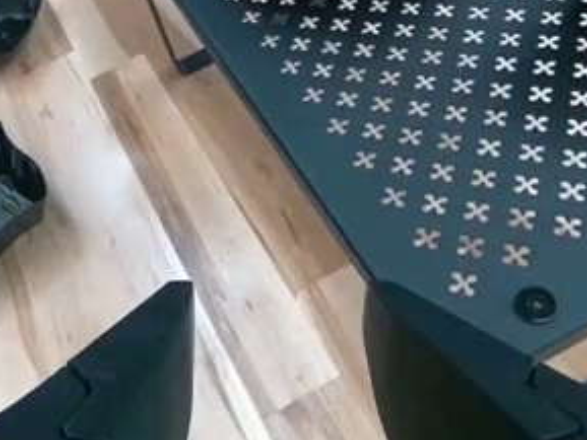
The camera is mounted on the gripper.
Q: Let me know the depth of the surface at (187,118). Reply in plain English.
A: The surface at (187,118) lies at roughly 42.8 centimetres from the camera.
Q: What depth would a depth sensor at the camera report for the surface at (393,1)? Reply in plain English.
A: The surface at (393,1) appears at a camera distance of 23.6 centimetres.
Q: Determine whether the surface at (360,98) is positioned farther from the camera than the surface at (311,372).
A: No.
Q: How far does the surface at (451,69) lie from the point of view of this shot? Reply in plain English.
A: The distance between the lens and the surface at (451,69) is 21.4 centimetres.
